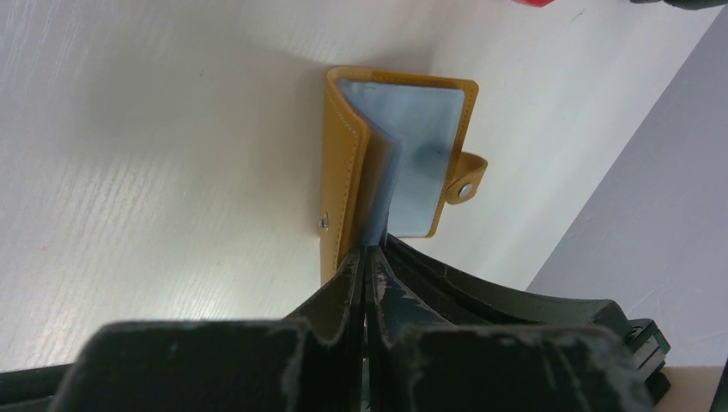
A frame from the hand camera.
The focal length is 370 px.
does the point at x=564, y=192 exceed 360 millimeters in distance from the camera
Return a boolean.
True
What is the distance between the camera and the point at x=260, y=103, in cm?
16.1 centimeters.
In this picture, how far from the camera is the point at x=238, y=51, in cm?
14.4 centimeters.
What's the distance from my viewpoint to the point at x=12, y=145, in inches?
4.6 inches.
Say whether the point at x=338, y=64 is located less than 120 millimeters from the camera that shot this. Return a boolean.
False
